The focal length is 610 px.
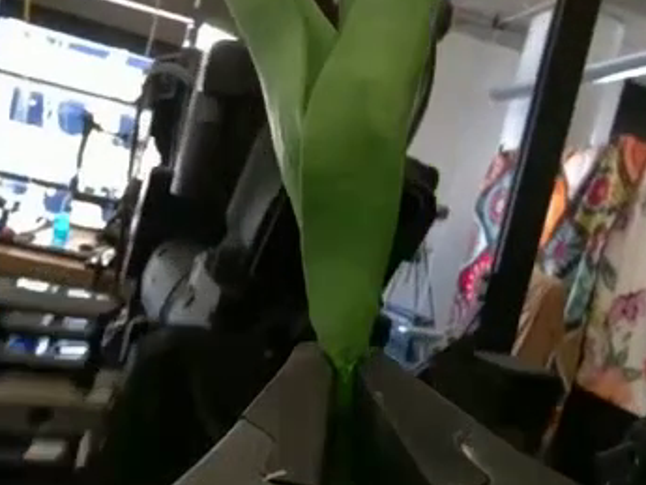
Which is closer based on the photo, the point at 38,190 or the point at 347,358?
the point at 347,358

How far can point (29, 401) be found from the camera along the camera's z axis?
0.509ft

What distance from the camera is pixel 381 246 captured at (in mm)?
101

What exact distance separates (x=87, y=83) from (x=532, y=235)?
3920 millimetres

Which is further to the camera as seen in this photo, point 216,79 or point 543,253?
point 543,253

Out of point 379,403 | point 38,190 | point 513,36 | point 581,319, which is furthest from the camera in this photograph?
point 513,36

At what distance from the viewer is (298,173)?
0.101 meters

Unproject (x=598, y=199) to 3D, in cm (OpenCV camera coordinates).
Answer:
(122.3, -19.0, 278.8)

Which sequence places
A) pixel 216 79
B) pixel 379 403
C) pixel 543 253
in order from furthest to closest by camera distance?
1. pixel 543 253
2. pixel 216 79
3. pixel 379 403

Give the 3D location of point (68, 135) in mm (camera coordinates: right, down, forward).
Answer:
(-1673, -700, 3900)

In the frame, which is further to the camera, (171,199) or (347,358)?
(171,199)

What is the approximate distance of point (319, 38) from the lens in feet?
0.360

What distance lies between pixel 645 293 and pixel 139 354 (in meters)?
2.681

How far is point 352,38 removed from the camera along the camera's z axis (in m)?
0.102

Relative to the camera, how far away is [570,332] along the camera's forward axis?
2.748 meters

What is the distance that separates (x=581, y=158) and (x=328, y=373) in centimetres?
315.8

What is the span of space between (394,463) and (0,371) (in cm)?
12.5

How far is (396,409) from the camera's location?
0.078m

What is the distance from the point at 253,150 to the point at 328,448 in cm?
16.6

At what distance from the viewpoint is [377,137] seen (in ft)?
0.329

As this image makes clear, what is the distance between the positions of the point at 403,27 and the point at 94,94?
4.277 m

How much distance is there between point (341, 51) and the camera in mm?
102

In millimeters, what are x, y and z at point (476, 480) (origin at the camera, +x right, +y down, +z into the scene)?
(15, 24, 61)
